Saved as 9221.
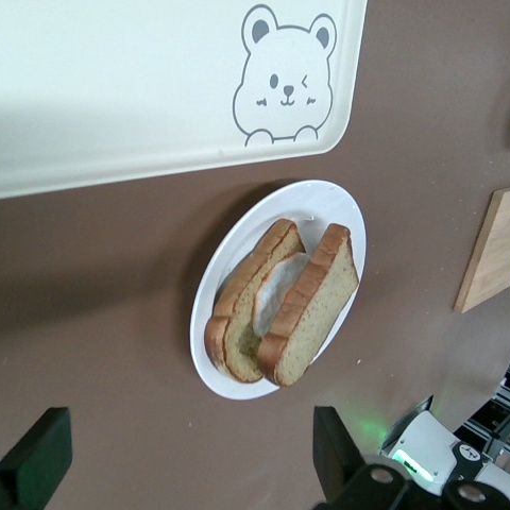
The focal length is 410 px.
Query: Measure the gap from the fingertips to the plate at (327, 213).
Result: 27.8 cm
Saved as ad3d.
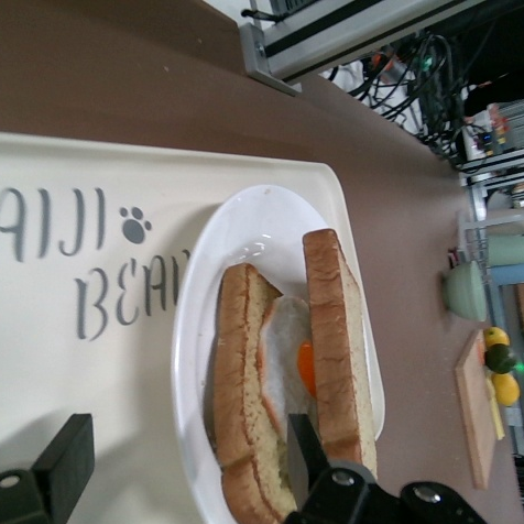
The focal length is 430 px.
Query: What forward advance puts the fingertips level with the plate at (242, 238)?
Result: 10.1 cm
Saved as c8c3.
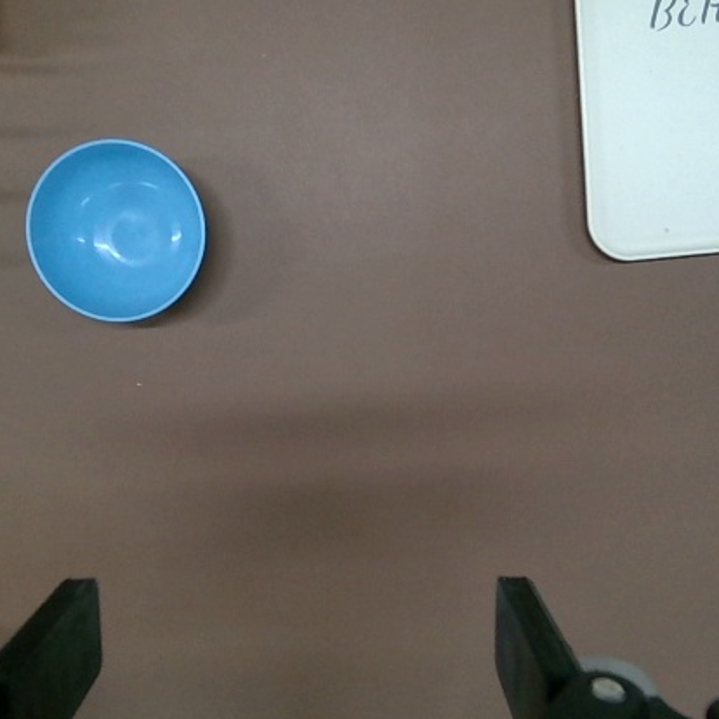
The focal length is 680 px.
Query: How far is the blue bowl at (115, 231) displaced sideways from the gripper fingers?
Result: Left 17.2 cm
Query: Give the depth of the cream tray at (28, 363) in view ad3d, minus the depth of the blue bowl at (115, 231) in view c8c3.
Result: -37.5 cm
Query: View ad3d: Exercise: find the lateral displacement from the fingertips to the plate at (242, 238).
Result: Right 2.6 cm
